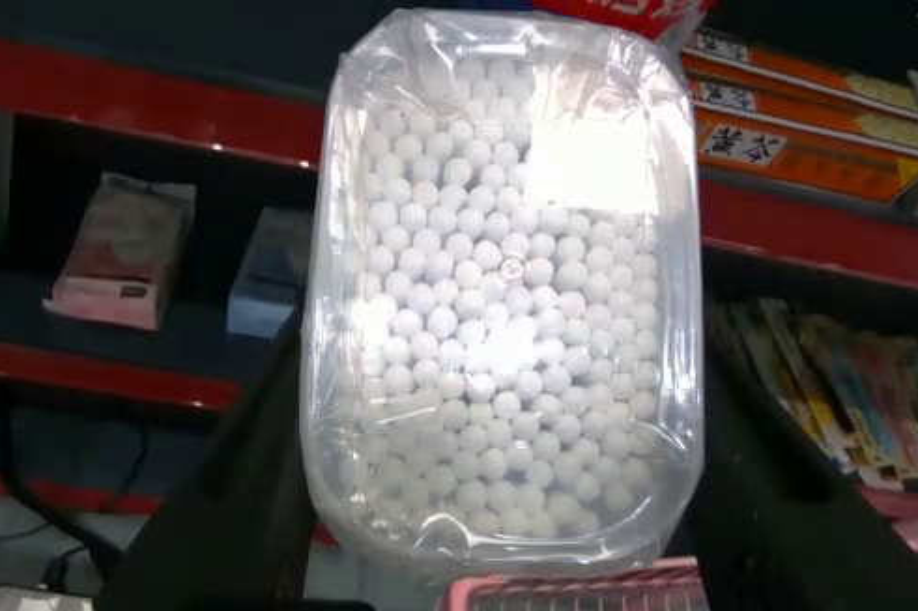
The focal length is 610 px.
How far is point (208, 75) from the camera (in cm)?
36.5
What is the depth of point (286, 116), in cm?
37.5
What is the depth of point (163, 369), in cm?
71.4
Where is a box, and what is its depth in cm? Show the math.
Location: (857, 152)
Endpoints: (800, 183), (817, 104)
Span in pixels = √((817 − 800)² + (183 − 104)²) = 81 px
Physical span ≈ 4.9 cm
Depth = focal length × physical span / span in pixels = 610 × 4.9 / 81 = 36.9 cm
